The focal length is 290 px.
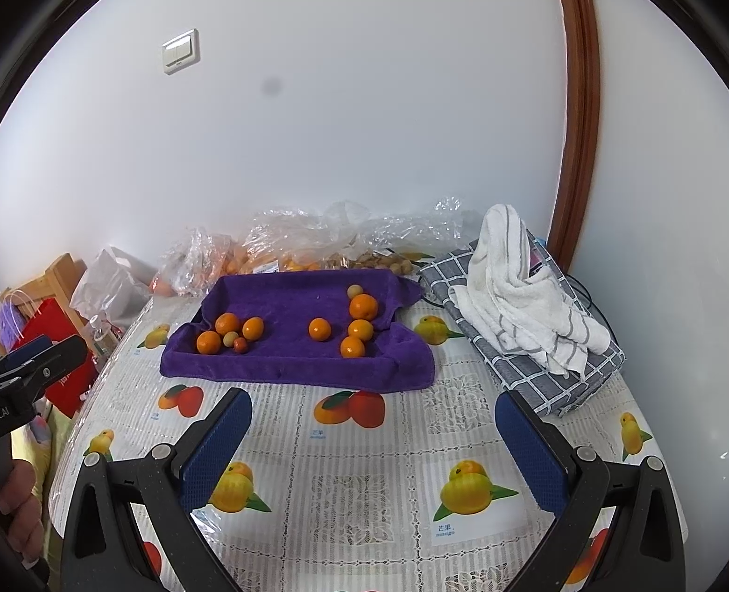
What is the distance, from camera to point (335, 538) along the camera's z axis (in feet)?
0.637

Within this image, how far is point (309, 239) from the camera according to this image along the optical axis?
53.4 centimetres

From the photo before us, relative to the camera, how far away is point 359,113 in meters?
0.455

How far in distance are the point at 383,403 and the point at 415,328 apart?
137 millimetres

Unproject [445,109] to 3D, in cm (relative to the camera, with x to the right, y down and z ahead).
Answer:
(14.7, -35.2, 44.3)

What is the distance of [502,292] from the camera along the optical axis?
1.165ft

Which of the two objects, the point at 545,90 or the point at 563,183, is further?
the point at 563,183

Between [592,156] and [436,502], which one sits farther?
[592,156]

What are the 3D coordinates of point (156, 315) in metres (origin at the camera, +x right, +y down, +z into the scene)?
(-0.434, 0.036, 0.487)

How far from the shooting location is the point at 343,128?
1.552ft

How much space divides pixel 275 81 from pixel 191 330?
467mm

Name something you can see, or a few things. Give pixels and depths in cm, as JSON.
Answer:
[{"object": "white towel", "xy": [522, 299], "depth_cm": 33.3}, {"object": "checked cloth", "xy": [527, 364], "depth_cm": 31.8}]

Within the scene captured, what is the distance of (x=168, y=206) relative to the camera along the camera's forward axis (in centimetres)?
55.3

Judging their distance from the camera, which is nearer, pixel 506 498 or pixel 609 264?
pixel 506 498

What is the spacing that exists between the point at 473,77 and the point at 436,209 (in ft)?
0.926

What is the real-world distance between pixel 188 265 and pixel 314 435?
17.40 inches

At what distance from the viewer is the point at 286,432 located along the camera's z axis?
11.67 inches

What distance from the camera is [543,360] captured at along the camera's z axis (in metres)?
0.301
